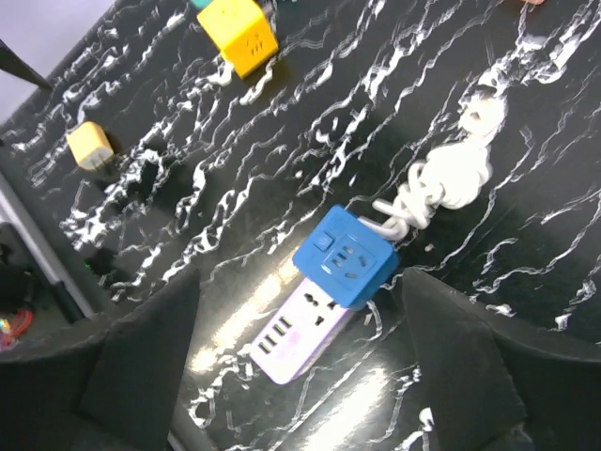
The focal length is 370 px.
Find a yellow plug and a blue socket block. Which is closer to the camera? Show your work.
Yellow plug: at (88, 143), depth ≈ 45.3 cm
Blue socket block: at (345, 257), depth ≈ 27.6 cm
Compare the depths: 27.6 < 45.3
Closer: blue socket block
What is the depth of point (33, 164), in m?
0.509
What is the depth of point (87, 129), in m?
0.459
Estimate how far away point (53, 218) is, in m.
0.480
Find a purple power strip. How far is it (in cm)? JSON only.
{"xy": [310, 319], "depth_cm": 33.3}
